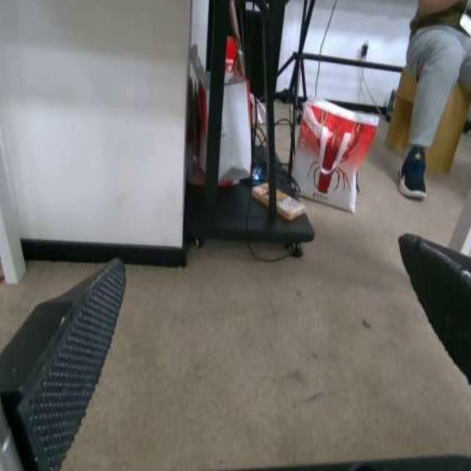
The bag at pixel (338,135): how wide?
25.6 cm
